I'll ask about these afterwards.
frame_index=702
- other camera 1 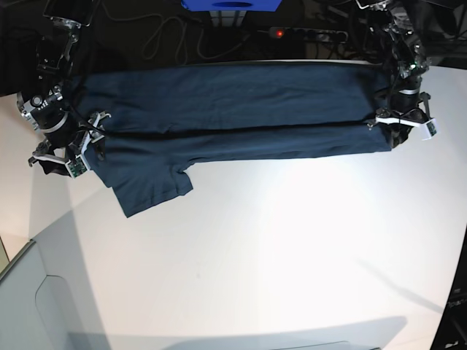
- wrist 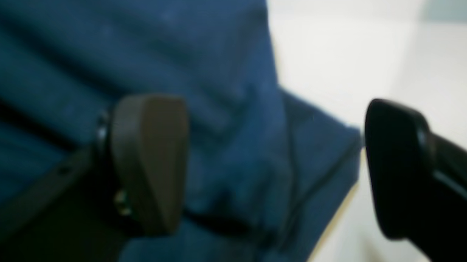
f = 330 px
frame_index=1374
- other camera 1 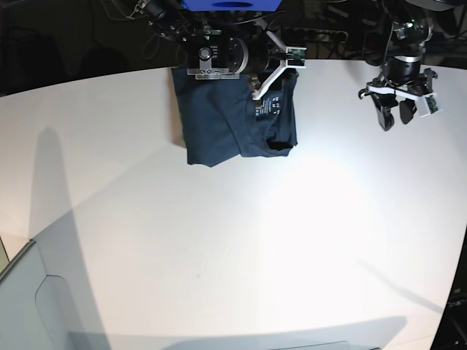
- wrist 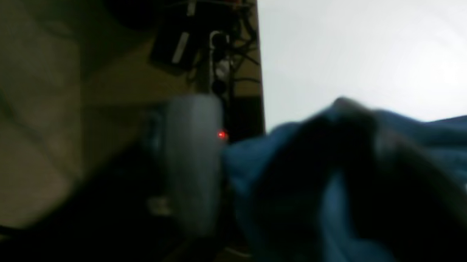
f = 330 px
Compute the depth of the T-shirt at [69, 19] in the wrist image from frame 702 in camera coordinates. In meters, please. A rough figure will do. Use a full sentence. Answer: Measured from the camera, the T-shirt at [69, 19] in the wrist image from frame 702 is 0.16 metres away.
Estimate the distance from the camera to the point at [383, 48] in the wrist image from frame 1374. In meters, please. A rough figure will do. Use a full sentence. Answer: In camera coordinates, the point at [383, 48] in the wrist image from frame 1374 has a depth of 0.17 metres.
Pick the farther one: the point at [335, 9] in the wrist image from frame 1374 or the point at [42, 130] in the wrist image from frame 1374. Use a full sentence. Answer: Of the pair the point at [335, 9] in the wrist image from frame 1374 and the point at [42, 130] in the wrist image from frame 1374, the one farther out is the point at [42, 130] in the wrist image from frame 1374.
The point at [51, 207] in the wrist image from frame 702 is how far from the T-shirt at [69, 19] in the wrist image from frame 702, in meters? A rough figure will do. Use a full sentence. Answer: The straight-line distance between the T-shirt at [69, 19] in the wrist image from frame 702 and the point at [51, 207] in the wrist image from frame 702 is 0.13 metres.
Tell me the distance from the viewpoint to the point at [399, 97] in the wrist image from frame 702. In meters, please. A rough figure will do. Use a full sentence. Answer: Relative to the camera, the point at [399, 97] in the wrist image from frame 702 sits at a depth of 0.21 metres.
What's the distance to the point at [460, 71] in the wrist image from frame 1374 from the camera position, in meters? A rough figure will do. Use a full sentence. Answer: The scene depth at the point at [460, 71] in the wrist image from frame 1374 is 0.16 metres.
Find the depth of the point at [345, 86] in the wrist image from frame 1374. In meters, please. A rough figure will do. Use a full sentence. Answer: The camera is separated from the point at [345, 86] in the wrist image from frame 1374 by 0.17 metres.
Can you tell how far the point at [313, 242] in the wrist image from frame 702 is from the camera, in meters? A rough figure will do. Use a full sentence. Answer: Relative to the camera, the point at [313, 242] in the wrist image from frame 702 sits at a depth of 0.19 metres.
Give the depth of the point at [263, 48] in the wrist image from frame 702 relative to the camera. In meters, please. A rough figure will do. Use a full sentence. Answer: The distance between the camera and the point at [263, 48] in the wrist image from frame 702 comes out to 0.19 metres.
